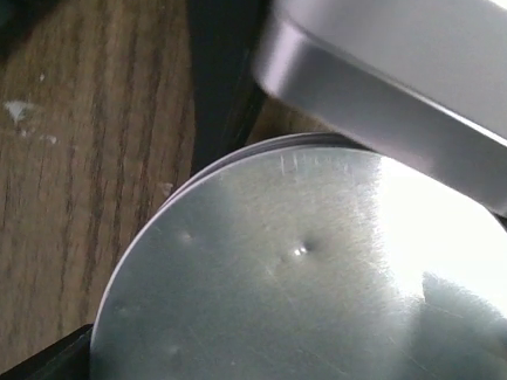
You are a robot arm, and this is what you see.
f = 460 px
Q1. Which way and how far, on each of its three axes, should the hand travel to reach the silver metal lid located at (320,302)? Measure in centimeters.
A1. 0.1 left; 1.8 up; 0.7 back

